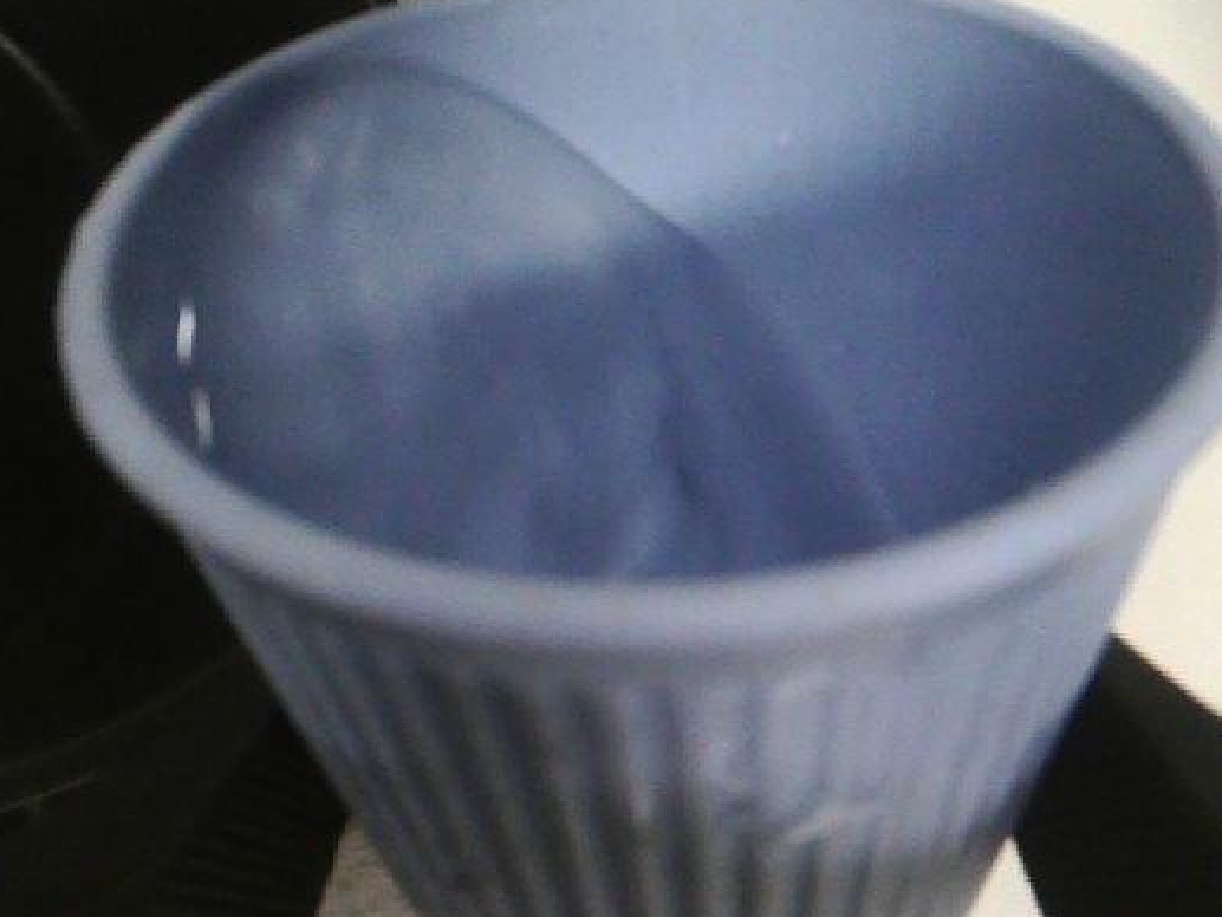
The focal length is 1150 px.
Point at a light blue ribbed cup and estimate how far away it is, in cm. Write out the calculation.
Location: (689, 707)
Opposite edges: (112, 465), (1185, 465)
Size in the image = 1185 − 112 = 1073 px
True size ≈ 5.8 cm
Depth = focal length × true size / size in the image = 1150 × 5.8 / 1073 = 6.2 cm
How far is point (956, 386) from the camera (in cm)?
12.5
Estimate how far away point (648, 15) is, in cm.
11.7
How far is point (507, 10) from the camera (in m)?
0.110
